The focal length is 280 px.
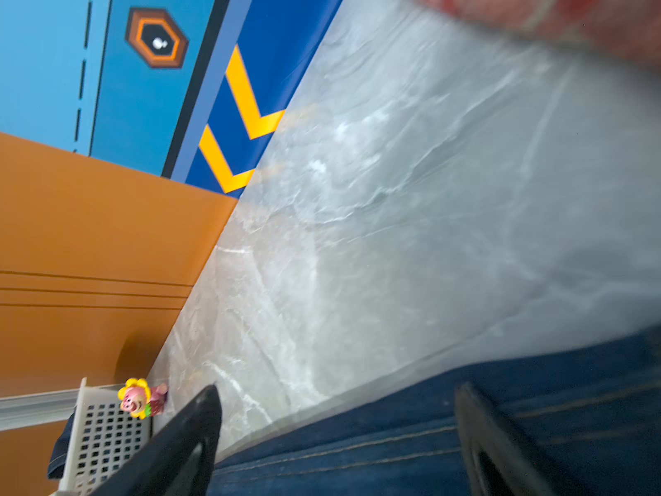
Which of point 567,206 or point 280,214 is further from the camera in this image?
point 280,214

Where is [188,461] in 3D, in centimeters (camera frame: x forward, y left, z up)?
(7.9, 3.9, -5.5)

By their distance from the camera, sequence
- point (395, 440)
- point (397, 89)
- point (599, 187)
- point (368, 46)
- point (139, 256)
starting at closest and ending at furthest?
point (599, 187), point (395, 440), point (397, 89), point (368, 46), point (139, 256)

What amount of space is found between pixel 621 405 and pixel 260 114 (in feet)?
1.109

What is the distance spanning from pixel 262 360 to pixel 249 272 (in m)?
0.084

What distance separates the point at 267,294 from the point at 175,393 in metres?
0.299

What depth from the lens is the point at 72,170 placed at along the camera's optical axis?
298mm

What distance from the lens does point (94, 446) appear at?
42.8cm

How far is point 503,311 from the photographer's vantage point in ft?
0.334

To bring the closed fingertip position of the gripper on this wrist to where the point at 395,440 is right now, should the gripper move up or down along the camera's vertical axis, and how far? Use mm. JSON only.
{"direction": "down", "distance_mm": 35}

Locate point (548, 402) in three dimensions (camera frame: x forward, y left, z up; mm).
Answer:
(88, -70, -46)

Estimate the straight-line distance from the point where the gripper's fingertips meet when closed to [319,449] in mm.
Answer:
96

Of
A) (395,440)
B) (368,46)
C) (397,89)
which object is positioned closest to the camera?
(395,440)

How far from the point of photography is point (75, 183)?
309 mm

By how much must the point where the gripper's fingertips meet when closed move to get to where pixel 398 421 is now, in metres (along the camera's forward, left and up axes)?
(0.034, -0.030, -0.027)

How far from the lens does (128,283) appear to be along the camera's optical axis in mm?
446

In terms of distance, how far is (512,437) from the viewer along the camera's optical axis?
6.8 centimetres

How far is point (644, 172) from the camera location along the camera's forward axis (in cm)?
7.8

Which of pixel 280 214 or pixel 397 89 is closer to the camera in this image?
pixel 397 89

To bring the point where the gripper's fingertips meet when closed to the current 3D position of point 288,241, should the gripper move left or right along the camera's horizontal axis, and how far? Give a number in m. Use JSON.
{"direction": "left", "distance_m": 0.036}

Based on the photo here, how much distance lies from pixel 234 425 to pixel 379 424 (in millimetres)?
178

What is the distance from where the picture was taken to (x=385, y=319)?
143 millimetres

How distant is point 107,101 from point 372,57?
0.821ft

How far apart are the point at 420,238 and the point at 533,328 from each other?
56 millimetres

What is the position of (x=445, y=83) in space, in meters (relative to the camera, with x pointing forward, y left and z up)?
(0.134, -0.057, 0.076)

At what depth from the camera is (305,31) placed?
0.266 m

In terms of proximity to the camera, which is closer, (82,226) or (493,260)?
(493,260)
